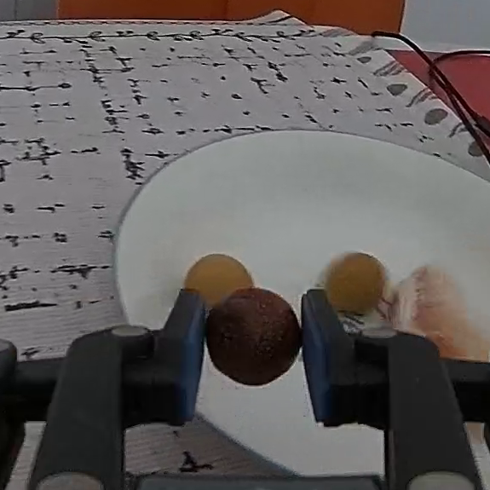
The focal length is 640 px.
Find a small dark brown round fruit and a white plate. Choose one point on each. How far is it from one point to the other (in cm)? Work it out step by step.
Small dark brown round fruit: pixel (250, 329), depth ~ 13.3 cm
White plate: pixel (284, 202), depth ~ 29.6 cm
Difference in the image plane ~ 2.1 cm
Depth difference = 29.6 - 13.3 = 16.3 cm
Distance = sqrt(difference in the image plane**2 + depth difference**2) = sqrt(2.1**2 + 16.3**2) = 16.4 cm
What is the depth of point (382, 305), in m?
0.26
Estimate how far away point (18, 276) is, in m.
0.25
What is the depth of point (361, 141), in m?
0.32
